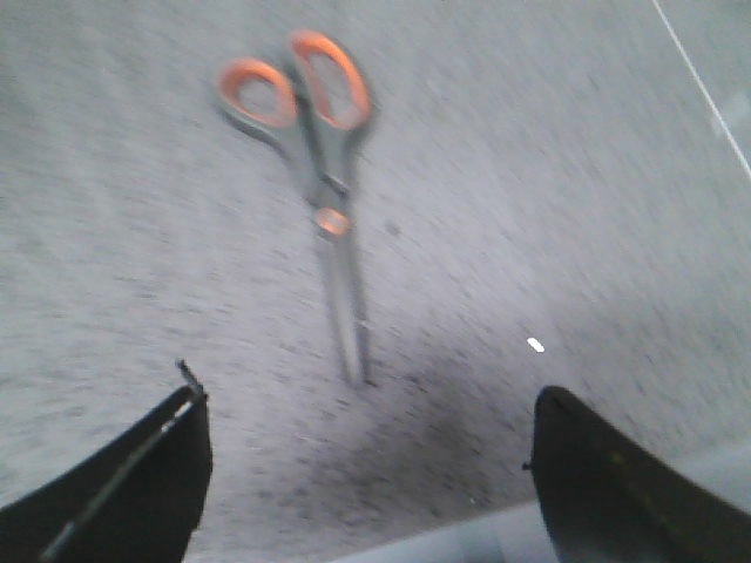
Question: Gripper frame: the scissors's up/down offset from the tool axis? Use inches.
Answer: Offset is 1.2 inches up.

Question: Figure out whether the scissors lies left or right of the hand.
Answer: That's left.

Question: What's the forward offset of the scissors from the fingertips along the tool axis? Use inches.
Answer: About 7.8 inches along the axis.

